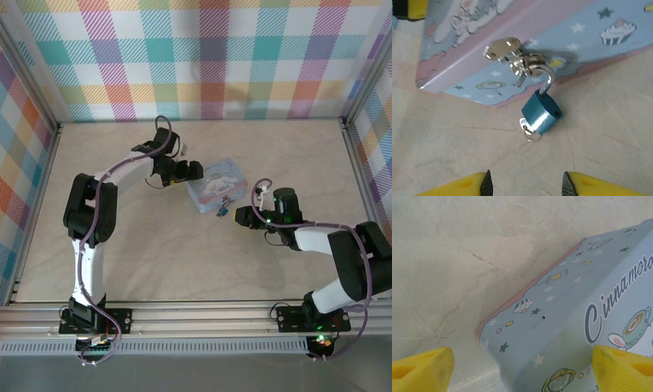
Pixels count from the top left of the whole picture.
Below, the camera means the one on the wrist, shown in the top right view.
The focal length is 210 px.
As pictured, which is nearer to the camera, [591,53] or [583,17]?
[583,17]

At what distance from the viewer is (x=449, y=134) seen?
0.834 feet

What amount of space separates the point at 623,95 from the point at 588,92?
2.3 centimetres

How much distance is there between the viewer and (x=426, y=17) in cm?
18.6

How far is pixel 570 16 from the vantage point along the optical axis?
0.320 ft

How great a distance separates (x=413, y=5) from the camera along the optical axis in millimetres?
238

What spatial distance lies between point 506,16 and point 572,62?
5.4 centimetres

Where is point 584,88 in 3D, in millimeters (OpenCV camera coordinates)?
(43, -7, 148)

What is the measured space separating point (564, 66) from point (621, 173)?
2.82 inches

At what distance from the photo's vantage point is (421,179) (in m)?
0.27

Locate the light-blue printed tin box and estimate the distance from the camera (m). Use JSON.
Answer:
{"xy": [585, 16], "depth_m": 0.098}

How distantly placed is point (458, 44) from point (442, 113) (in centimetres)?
17.6

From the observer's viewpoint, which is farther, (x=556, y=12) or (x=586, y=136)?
(x=586, y=136)

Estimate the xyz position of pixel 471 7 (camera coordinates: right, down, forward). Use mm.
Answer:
(-30, -54, 128)

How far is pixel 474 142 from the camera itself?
21.7 cm

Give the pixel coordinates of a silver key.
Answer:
(529,132)

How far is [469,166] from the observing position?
21.2 cm

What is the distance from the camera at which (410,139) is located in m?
0.33
